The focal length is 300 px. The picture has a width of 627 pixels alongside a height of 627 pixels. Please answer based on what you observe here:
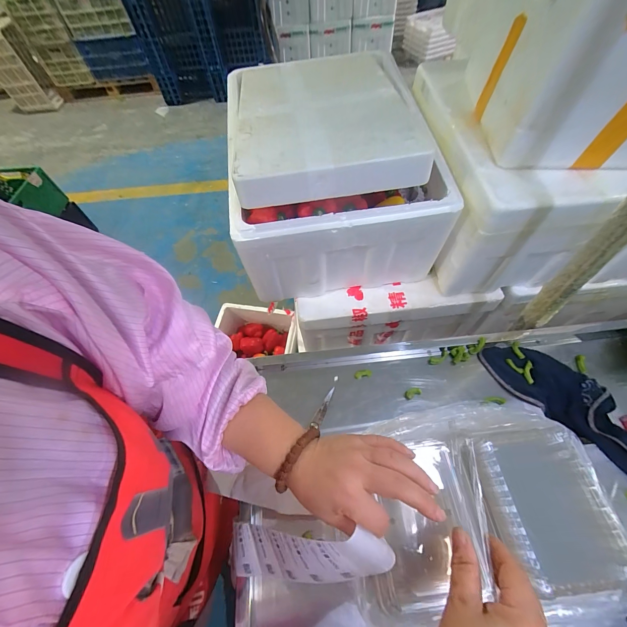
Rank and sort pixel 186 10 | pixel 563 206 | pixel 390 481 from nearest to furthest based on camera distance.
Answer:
pixel 390 481, pixel 563 206, pixel 186 10

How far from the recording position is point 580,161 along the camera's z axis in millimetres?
532

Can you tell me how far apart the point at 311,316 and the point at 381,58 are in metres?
0.712

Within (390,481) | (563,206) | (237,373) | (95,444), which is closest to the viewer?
(95,444)

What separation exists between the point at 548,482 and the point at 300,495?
12.29 inches

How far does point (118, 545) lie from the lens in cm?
17.9

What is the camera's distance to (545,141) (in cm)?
50.8

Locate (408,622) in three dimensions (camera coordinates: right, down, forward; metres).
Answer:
(0.102, 0.334, 0.326)

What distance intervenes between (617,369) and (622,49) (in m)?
0.505

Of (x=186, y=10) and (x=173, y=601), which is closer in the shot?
(x=173, y=601)

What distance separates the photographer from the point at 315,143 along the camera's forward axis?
0.538 meters

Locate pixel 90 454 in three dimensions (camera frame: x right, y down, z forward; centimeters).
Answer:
(-13.6, 8.6, 18.4)

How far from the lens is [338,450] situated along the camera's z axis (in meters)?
0.299

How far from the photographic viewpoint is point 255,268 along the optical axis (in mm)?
625

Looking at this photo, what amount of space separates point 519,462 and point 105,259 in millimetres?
528

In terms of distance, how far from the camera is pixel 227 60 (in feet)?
7.175

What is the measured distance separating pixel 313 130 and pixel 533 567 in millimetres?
699

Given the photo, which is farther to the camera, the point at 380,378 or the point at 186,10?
the point at 186,10

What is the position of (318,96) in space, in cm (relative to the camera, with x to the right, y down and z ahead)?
(1.1, -47.7, 66.2)

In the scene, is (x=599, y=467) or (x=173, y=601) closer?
(x=173, y=601)

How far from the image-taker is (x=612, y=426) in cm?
48.0

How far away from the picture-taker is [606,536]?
0.322 metres

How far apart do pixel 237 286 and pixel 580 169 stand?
4.376 feet
